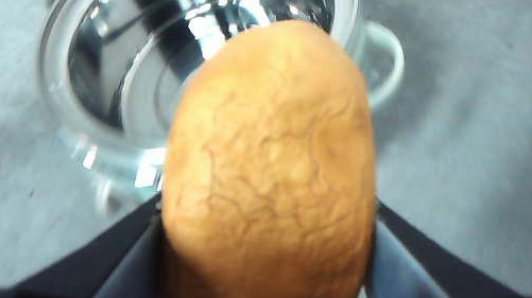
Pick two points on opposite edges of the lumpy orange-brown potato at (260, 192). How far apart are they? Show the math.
True span ≈ 4.5 cm
Endpoints: (164, 190), (373, 196)
Span in the image = √((373 − 164)² + (196 − 190)²) = 209 px
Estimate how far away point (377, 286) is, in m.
0.111
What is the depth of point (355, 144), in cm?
10.2
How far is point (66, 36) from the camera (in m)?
0.371
